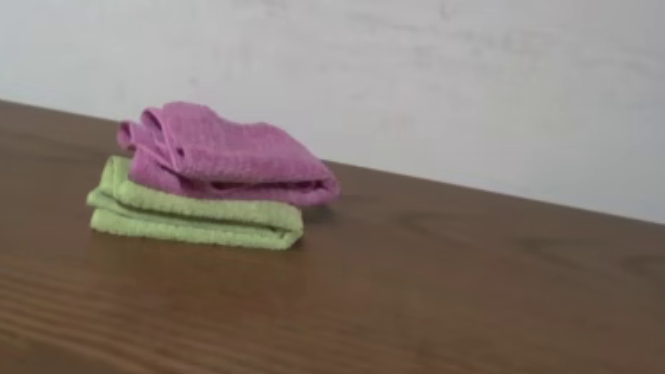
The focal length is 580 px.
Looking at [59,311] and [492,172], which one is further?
[492,172]

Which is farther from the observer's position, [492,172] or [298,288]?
[492,172]

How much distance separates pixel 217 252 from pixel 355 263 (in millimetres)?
109

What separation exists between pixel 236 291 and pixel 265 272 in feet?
0.114

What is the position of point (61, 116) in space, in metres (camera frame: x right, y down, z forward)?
(-0.300, -0.079, 0.613)

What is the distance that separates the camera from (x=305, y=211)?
1.703ft

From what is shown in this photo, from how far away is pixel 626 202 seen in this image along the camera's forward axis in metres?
0.659

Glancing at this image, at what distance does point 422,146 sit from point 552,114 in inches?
5.21

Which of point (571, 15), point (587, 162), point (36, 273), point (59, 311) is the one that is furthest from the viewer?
point (587, 162)

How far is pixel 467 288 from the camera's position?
45.8cm

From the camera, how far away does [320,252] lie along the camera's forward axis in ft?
1.514

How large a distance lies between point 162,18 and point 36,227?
0.973 ft

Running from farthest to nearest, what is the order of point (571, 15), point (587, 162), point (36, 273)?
point (587, 162)
point (571, 15)
point (36, 273)

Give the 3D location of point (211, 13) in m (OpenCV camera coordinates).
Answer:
(-0.129, -0.183, 0.613)

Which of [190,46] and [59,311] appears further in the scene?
[190,46]

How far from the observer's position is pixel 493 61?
0.614 metres

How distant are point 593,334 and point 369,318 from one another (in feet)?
0.547

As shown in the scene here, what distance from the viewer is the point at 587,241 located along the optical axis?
57.2 centimetres

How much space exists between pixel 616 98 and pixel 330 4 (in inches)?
11.88

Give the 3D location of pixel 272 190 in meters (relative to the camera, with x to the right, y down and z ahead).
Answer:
(-0.048, 0.003, 0.450)

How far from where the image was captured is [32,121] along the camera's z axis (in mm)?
586

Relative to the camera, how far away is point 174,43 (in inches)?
24.67

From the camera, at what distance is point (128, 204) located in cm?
41.3
